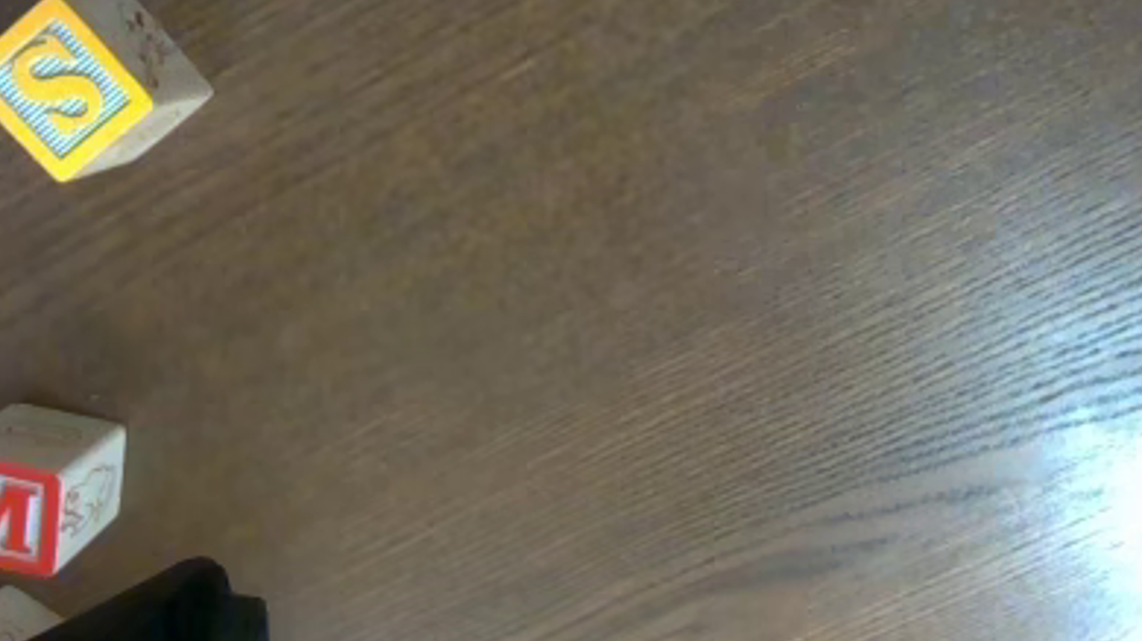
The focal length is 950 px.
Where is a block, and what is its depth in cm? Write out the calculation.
Location: (86, 83)
Endpoints: (18, 142), (157, 20)
Span in pixels = sqrt((157 - 18)^2 + (142 - 20)^2) = 185 px
Actual span ≈ 4.1 cm
Depth = focal length * actual span / span in pixels = 950 * 4.1 / 185 = 21.1 cm
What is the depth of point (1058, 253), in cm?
26.0
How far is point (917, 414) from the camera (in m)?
0.271
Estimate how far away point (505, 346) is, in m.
0.259
